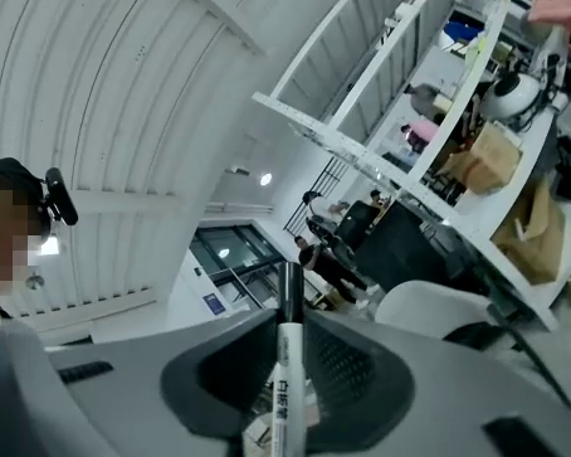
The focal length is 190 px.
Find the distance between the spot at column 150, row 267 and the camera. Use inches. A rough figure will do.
That's 94 in.

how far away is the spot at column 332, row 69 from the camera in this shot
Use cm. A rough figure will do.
I'd estimate 103 cm.

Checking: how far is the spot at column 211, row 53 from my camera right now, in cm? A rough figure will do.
I'd estimate 121 cm.

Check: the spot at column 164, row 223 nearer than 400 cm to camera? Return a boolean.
True

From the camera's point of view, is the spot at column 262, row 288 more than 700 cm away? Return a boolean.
False

